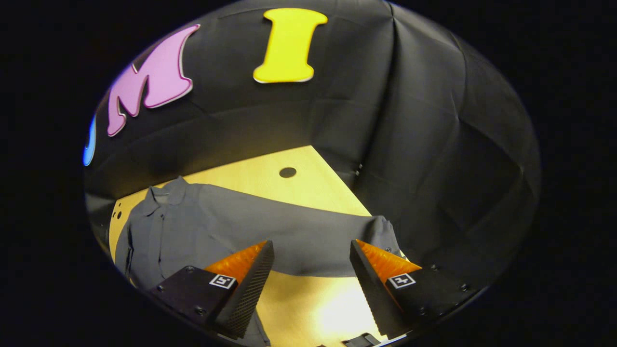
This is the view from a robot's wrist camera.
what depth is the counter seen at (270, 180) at about 398 mm
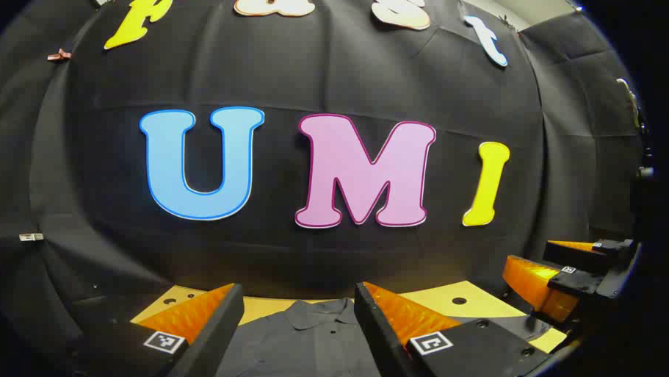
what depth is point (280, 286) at about 643 mm
